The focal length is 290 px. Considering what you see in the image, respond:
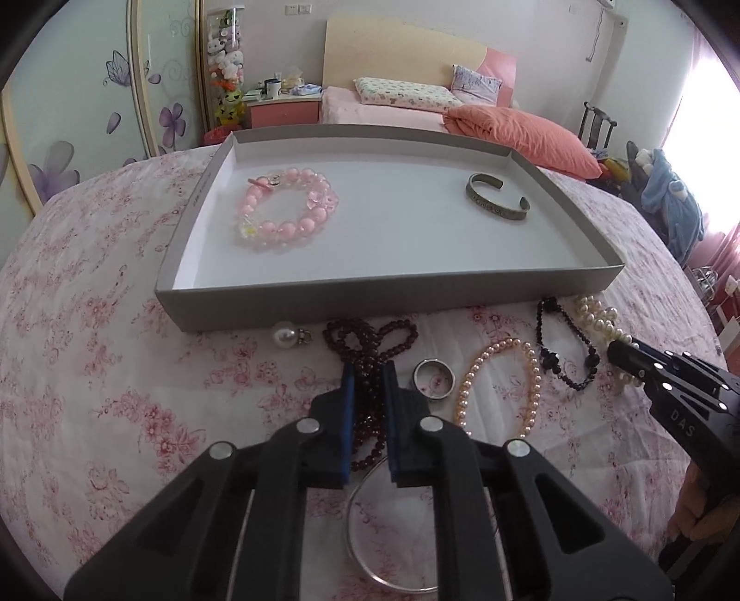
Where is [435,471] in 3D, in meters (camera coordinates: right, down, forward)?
(0.018, 0.045, 0.064)

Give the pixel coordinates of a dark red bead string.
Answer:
(370, 340)

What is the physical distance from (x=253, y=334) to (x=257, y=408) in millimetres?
40

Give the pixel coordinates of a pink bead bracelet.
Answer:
(286, 211)

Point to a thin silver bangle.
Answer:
[370,546]

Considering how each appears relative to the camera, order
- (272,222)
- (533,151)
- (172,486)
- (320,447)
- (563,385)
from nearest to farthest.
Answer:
(172,486) < (320,447) < (563,385) < (272,222) < (533,151)

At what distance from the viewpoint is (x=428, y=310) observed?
0.156m

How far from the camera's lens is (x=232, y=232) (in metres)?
0.178

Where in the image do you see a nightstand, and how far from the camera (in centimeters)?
(282,109), 141.3 centimeters

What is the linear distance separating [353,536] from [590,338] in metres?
0.199

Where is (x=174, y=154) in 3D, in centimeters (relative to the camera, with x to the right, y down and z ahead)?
(-25.1, -19.0, 26.6)

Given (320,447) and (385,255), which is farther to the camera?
(385,255)

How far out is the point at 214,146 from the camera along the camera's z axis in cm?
27.8

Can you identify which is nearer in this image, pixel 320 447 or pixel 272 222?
pixel 320 447

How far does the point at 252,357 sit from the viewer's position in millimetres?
130

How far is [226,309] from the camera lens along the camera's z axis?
0.394 feet

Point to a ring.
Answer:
(433, 379)

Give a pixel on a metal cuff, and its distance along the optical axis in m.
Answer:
(495, 207), 0.228 m

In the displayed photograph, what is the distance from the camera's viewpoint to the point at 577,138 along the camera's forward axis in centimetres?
96.8

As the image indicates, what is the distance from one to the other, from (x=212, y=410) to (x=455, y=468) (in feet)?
0.353

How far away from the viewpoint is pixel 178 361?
0.399 feet

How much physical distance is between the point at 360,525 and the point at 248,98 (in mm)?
2030

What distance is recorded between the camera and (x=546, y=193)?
25.1 centimetres
